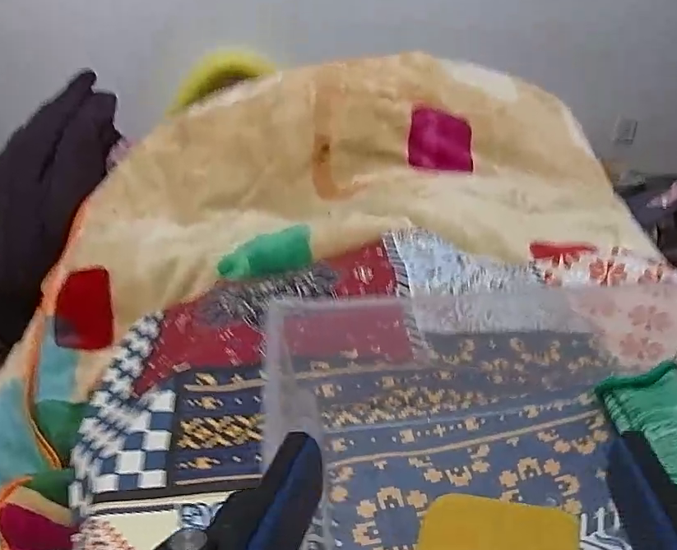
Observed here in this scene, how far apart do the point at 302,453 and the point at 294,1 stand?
133.1 cm

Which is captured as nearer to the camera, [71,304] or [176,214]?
[71,304]

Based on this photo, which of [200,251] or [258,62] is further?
[258,62]

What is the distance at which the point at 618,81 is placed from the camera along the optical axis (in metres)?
1.366

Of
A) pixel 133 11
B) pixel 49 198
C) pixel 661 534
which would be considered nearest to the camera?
pixel 661 534

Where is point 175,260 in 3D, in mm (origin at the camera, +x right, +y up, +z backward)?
(-172, 17, -511)

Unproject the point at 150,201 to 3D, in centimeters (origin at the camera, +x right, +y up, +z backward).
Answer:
(-23.4, 9.0, -58.9)

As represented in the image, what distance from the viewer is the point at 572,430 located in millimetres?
237

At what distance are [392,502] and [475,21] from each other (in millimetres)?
1363

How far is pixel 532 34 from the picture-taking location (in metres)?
1.276

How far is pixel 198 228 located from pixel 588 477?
46.5 cm

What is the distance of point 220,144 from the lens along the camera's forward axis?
0.598 m

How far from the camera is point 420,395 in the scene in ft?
0.888

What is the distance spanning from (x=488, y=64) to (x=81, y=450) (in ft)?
4.601

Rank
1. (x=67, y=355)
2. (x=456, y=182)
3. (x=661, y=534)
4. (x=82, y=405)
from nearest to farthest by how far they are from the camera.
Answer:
(x=661, y=534) → (x=82, y=405) → (x=67, y=355) → (x=456, y=182)

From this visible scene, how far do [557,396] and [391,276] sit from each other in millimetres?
163

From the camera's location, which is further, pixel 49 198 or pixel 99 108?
pixel 99 108

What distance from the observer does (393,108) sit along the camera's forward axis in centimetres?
58.9

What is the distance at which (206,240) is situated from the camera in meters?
0.530

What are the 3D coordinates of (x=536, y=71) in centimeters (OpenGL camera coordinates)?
(56.0, 62.3, -134.7)

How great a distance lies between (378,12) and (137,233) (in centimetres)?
99.5

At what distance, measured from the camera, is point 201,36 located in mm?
1224

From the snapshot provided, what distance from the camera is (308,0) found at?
1195mm
